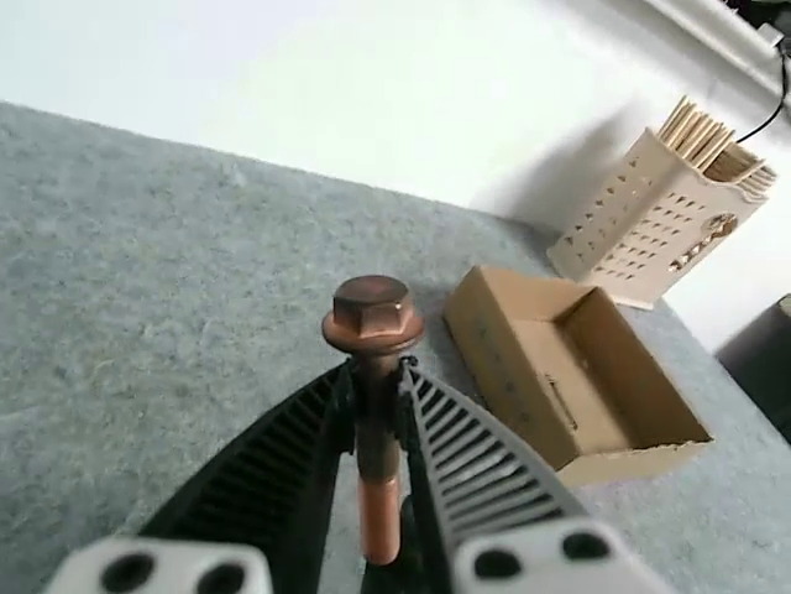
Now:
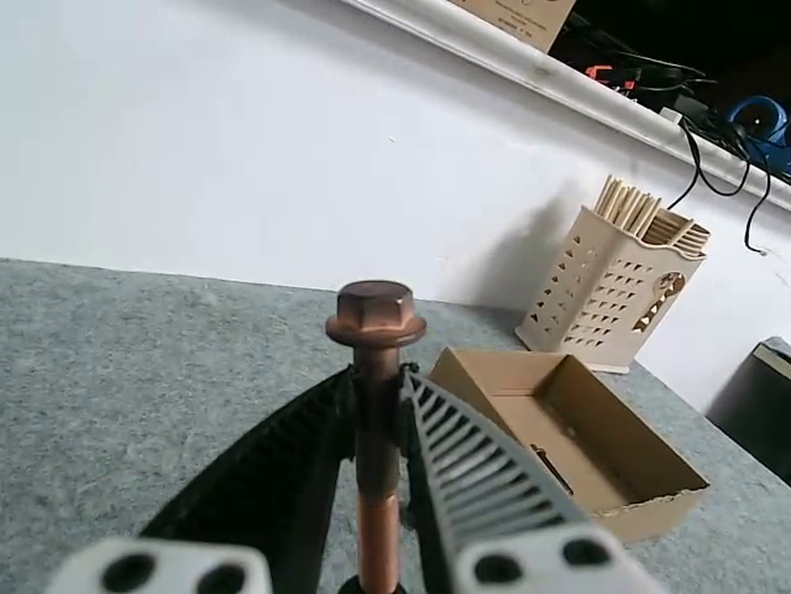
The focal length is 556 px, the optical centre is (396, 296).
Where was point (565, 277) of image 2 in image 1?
[611, 203]
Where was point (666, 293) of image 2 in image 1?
[714, 235]
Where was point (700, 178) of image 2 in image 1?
[782, 113]
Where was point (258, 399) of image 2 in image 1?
[280, 294]
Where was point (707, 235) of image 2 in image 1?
[775, 178]
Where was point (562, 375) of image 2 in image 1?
[587, 307]
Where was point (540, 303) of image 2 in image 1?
[578, 227]
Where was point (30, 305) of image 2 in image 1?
[55, 165]
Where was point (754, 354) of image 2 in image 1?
[780, 305]
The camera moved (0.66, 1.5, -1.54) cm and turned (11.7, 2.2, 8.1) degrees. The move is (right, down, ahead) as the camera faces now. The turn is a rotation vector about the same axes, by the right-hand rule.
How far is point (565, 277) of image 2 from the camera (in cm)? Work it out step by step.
Same point in image 1: (611, 203)
Lens distortion: small
Without the rotation = (611, 203) rotated by (-11.7, -2.2, -8.1) degrees = (576, 291)
Disparity in y = 291 - 277 = 14 px
Pixels from centre = 291 - 296 = -5 px
Depth = (focal length · move down - pixels from centre · move ahead) / disparity = (556 · 1.5 - (-5) · (-1.54)) / 14 = (834 - 7.7) / 14 = 826.3 / 14 = 59.0 cm
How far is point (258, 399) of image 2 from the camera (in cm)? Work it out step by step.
Same point in image 1: (280, 294)
Lens distortion: small
Without the rotation = (280, 294) rotated by (-11.7, -2.2, -8.1) degrees = (264, 428)
Disparity in y = 428 - 399 = 29 px
Pixels from centre = 428 - 296 = 132 px
Depth = (focal length · move down - pixels from centre · move ahead) / disparity = (556 · 1.5 - 132 · (-1.54)) / 29 = (834 - (-203.28)) / 29 = 1037.28 / 29 = 35.8 cm
